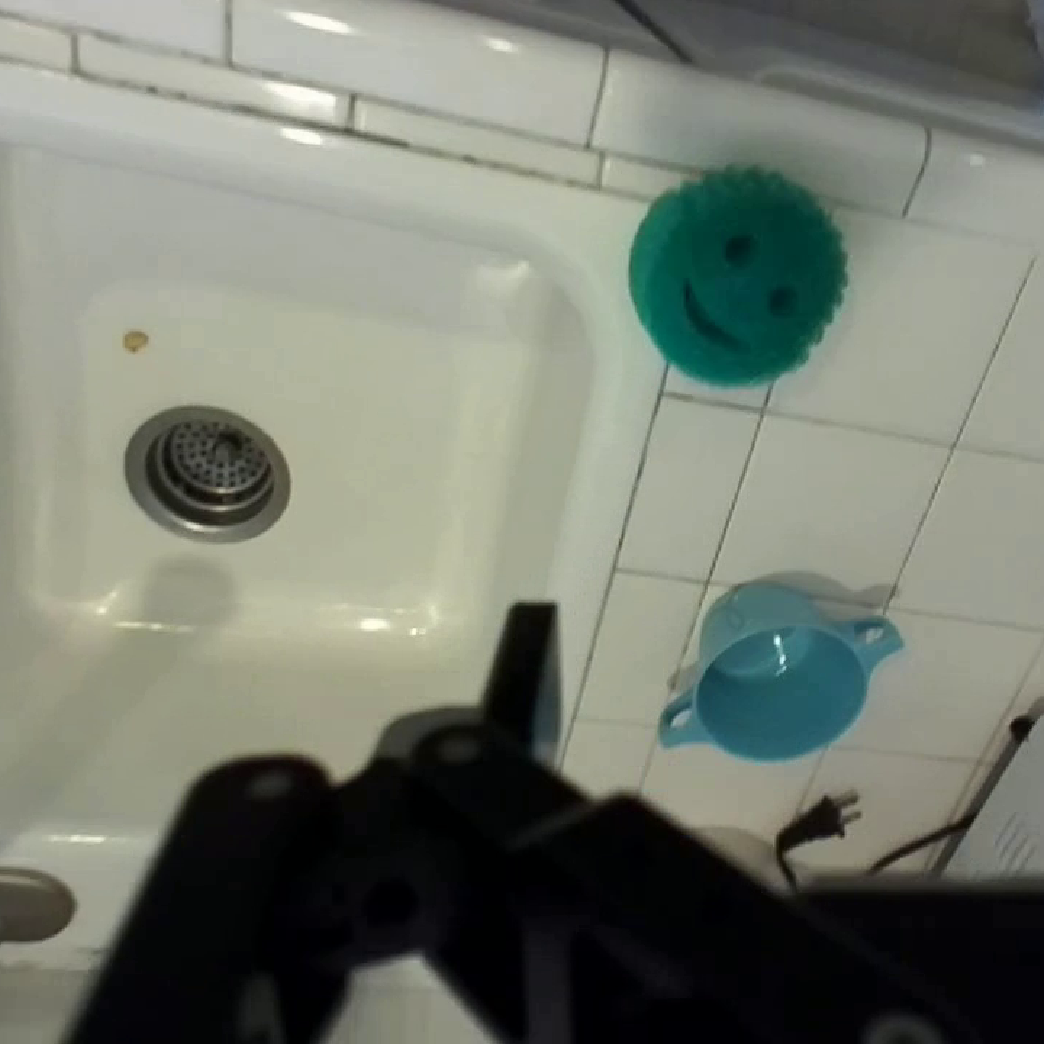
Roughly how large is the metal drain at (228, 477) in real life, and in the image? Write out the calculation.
Actual size: about 11.3 cm
Endpoints: (125, 457), (289, 490)
Size in the image = sqrt((289 - 125)^2 + (490 - 457)^2) = 167 px
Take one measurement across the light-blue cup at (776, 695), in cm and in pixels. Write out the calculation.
Actual size: about 10.0 cm
Endpoints: (756, 760), (808, 597)
Size in the image = sqrt((808 - 756)^2 + (760 - 597)^2) = 171 px
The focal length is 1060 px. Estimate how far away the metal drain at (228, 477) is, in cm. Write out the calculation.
Depth = focal length * actual size / size in the image = 1060 * 11.3 / 167 = 71.7 cm
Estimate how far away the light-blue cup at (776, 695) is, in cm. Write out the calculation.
Depth = focal length * actual size / size in the image = 1060 * 10.0 / 171 = 62.0 cm
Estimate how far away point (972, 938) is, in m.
0.090
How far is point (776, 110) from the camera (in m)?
0.494
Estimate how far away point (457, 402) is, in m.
0.749
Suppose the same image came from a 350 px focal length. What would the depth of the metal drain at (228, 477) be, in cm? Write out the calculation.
Depth = focal length * actual size / size in the image = 350 * 11.3 / 167 = 23.7 cm
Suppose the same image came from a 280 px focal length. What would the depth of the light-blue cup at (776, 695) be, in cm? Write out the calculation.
Depth = focal length * actual size / size in the image = 280 * 10.0 / 171 = 16.4 cm
